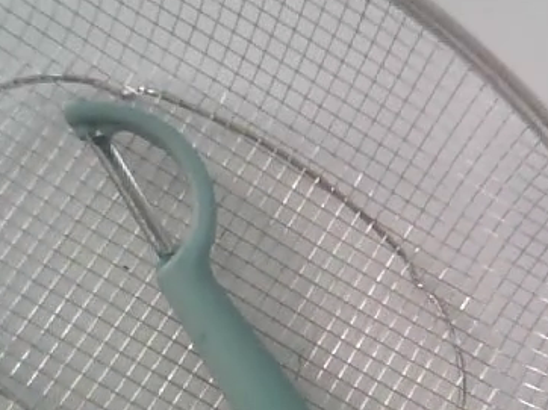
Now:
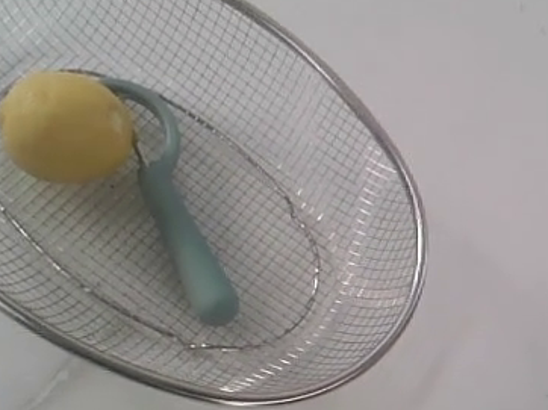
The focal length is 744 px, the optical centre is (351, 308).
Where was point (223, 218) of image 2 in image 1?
[300, 305]
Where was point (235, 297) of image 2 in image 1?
out of view
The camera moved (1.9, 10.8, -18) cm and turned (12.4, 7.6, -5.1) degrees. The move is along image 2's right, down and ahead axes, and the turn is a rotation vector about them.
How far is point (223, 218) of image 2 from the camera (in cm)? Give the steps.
Match in image 1: (300, 305)
Lens distortion: small
With the camera's turn undone = (300, 305) rotated by (-12.4, -7.6, 5.1) degrees = (190, 461)
Parallax in y = 461 - 218 = 243 px
Pixels from centre = 461 - 308 = 153 px
Depth = (focal length * move down - pixels from centre * move ahead) / parallax = (744 * 10.8 - 153 * (-18)) / 243 = (8035.2 - (-2754)) / 243 = 10789.2 / 243 = 44.4 cm
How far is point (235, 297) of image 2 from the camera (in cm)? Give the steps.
Match in image 1: out of view, so can't triangulate
Estimated depth ≈ 40.1 cm
